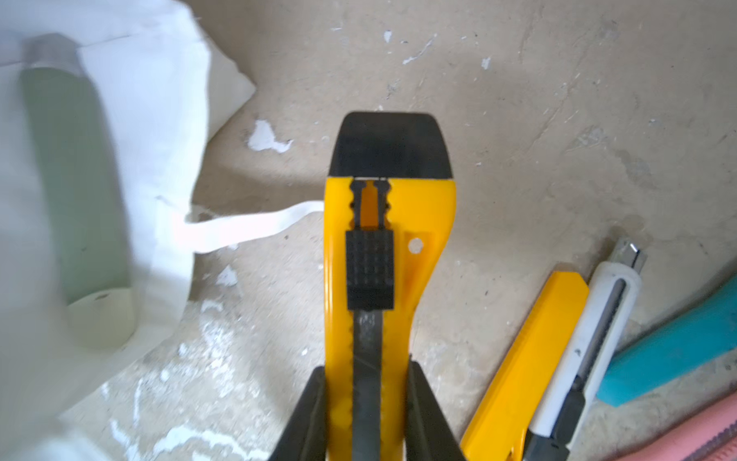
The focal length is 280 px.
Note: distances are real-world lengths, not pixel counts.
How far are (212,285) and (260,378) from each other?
72 mm

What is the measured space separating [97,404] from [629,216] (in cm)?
40.4

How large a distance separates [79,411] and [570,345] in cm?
35.5

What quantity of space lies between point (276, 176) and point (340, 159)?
13.4 centimetres

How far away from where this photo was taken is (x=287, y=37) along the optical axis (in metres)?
0.194

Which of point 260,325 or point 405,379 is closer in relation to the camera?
point 405,379

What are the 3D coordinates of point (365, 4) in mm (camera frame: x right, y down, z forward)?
(-2, -151, 194)

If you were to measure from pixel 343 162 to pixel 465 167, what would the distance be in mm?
143

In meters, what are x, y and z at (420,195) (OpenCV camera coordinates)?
(0.014, -0.009, 0.077)

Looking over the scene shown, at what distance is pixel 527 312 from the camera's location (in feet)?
0.654

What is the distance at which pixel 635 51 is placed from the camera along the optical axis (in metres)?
0.194

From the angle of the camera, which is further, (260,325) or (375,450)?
(260,325)

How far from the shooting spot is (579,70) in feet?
0.637

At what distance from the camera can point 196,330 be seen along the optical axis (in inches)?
7.83

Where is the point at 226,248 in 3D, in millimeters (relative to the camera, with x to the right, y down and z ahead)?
(-104, 12, 197)

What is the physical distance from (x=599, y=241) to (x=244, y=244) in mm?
251

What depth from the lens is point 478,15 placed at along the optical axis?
7.63 inches

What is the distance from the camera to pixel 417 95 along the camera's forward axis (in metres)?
0.195

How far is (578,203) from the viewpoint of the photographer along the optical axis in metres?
0.196

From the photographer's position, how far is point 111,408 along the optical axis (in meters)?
0.201

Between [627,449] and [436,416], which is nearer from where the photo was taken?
[436,416]
